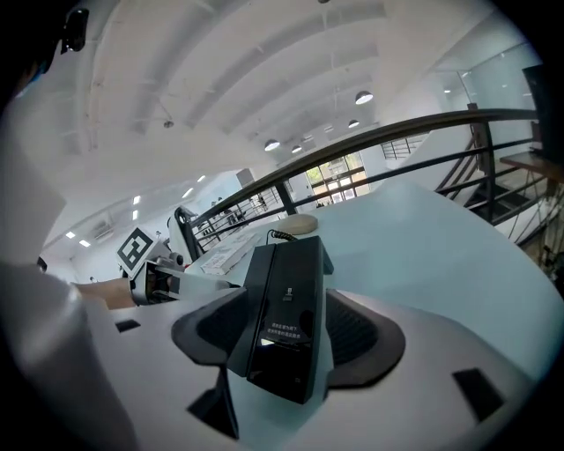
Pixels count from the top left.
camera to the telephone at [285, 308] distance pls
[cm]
Around 13.5 cm

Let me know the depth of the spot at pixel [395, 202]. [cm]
Around 36.9 cm

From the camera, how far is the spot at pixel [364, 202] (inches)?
Around 19.1 in

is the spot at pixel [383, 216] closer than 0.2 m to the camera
No

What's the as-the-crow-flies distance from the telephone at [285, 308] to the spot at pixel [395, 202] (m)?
Around 0.469 m

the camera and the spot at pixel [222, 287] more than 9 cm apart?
Yes

